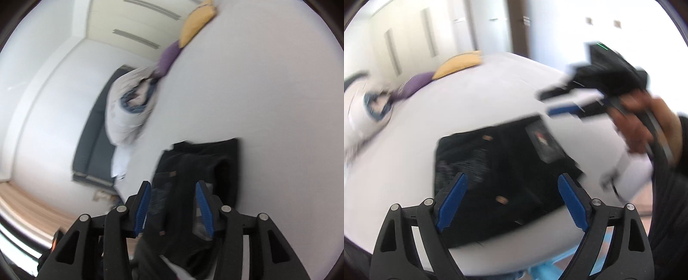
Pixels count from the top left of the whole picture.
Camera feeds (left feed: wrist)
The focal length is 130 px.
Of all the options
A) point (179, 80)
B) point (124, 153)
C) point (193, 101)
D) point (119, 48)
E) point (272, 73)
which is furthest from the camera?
point (119, 48)

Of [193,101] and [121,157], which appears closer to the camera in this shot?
[193,101]

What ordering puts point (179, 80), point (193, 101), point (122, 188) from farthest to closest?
point (122, 188) > point (179, 80) > point (193, 101)

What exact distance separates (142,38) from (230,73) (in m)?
2.647

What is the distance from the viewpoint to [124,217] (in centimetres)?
7.0

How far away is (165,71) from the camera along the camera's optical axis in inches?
36.72

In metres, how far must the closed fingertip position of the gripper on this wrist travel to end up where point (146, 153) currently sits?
0.520

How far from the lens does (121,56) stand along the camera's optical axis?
2.009m

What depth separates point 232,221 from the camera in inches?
2.37

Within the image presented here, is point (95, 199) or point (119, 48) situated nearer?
point (95, 199)

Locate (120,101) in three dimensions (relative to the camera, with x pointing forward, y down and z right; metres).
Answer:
(0.822, -0.334, -0.356)

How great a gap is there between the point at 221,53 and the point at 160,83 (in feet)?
2.754

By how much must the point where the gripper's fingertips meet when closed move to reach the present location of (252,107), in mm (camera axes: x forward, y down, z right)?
(32, -100, 119)

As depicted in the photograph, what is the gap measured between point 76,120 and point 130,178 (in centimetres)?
141.0

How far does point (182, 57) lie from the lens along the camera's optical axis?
71.1 cm

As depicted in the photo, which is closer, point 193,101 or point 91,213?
point 193,101

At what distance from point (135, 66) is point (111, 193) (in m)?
2.247

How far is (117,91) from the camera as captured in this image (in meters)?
0.985

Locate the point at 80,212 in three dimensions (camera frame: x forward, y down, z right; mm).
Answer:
(1346, 866, -1273)

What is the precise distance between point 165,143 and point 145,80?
0.920 meters

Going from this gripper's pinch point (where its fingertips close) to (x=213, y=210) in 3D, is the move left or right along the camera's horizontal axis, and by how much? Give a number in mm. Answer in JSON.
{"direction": "right", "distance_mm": 25}

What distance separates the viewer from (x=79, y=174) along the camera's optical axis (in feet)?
4.361

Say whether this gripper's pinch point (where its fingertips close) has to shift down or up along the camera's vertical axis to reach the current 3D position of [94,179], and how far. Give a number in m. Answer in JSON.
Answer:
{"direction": "down", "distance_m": 0.331}

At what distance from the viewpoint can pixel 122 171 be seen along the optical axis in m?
1.209

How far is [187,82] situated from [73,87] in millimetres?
2066

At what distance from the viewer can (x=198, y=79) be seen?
371 mm

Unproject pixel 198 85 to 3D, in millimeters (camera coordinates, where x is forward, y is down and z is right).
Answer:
(354, -190, 78)
